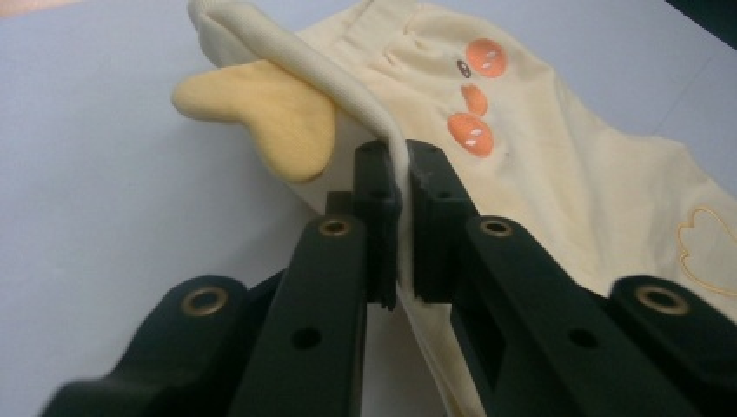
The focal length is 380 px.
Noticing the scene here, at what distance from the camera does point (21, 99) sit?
0.182 meters

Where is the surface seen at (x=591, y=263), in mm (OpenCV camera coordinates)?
(128, 32, 212)

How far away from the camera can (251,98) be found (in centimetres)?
10.9

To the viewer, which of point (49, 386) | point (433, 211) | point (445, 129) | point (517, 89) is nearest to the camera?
point (433, 211)

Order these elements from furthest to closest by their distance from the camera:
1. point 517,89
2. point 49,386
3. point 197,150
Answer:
1. point 517,89
2. point 197,150
3. point 49,386

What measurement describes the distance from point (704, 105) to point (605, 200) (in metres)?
0.225

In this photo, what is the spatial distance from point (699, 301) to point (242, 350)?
0.076m

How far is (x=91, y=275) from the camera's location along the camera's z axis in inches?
6.03

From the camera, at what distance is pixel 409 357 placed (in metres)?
0.172

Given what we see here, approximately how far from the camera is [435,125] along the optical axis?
215 millimetres

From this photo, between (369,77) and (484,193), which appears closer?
(484,193)

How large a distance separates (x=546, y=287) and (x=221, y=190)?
6.45 inches

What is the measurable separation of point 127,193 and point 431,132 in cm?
15.7

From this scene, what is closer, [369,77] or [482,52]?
[369,77]

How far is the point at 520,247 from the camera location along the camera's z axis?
7.3 centimetres

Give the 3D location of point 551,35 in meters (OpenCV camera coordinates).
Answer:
(0.171, -0.160, 0.346)

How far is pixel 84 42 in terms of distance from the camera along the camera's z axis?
0.685 ft

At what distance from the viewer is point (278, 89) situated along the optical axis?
0.111 meters

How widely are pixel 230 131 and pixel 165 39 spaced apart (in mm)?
78

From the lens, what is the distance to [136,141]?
188 mm

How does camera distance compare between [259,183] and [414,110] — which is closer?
[259,183]

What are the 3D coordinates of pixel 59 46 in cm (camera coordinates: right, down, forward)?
(-16.7, -8.8, 20.3)
